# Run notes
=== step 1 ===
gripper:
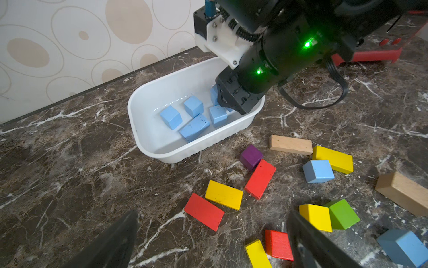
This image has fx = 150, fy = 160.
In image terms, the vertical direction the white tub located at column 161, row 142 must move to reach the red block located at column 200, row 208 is down.
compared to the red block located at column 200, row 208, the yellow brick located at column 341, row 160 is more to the right in this shot.
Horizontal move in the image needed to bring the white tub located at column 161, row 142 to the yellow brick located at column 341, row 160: right.
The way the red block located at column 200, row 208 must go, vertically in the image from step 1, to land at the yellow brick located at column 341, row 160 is up.
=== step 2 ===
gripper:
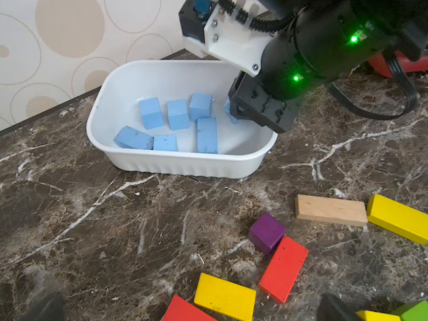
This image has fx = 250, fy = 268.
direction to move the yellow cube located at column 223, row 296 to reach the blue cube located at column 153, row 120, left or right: left
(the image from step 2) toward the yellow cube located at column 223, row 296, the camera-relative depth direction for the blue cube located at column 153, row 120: closer
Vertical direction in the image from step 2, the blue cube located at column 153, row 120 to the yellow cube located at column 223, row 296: down.
